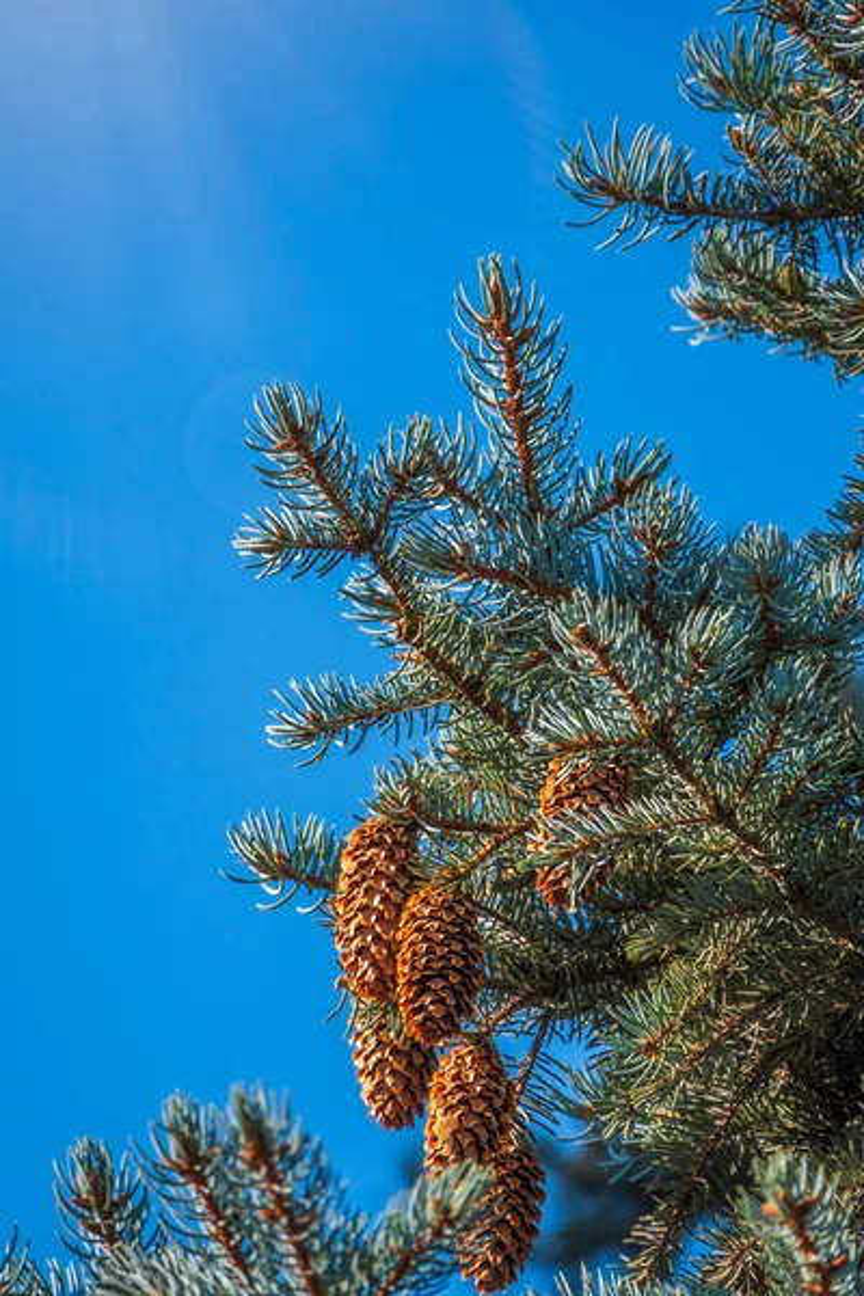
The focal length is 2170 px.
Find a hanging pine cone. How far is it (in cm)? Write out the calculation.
Position in the image: (374, 903)
Endpoints: (363, 996), (383, 819)
Span in the image = sqrt((383 - 363)^2 + (996 - 819)^2) = 178 px
Physical span: about 7.8 cm
Depth = focal length * physical span / span in the image = 2170 * 7.8 / 178 = 95.1 cm
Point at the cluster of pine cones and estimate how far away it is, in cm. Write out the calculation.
Position in the image: (433, 1009)
Endpoints: (411, 828), (484, 1294)
Span in the image = sqrt((484 - 411)^2 + (1294 - 828)^2) = 472 px
Physical span: about 20.3 cm
Depth = focal length * physical span / span in the image = 2170 * 20.3 / 472 = 93.3 cm
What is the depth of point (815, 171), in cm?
122.6
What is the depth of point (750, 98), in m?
1.19
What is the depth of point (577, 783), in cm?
92.2
